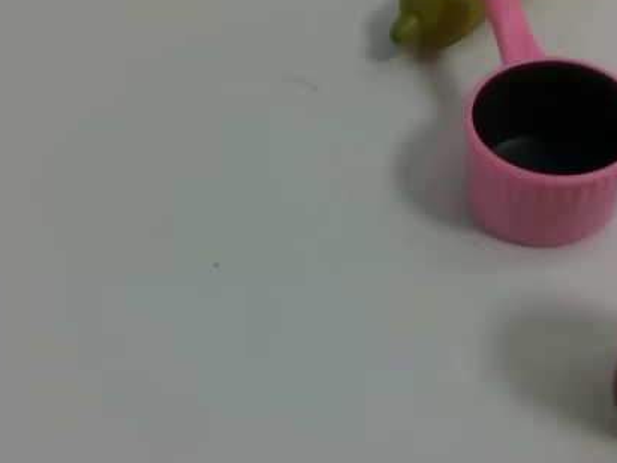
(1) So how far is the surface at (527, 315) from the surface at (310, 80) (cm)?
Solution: 21.4 cm
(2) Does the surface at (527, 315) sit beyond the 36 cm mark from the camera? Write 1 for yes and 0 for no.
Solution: 1
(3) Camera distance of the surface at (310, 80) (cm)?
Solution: 58.3 cm
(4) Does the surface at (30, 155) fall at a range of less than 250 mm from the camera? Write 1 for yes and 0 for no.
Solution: 0
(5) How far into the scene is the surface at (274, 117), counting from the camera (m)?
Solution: 0.564 m
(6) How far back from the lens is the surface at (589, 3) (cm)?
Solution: 60.7 cm
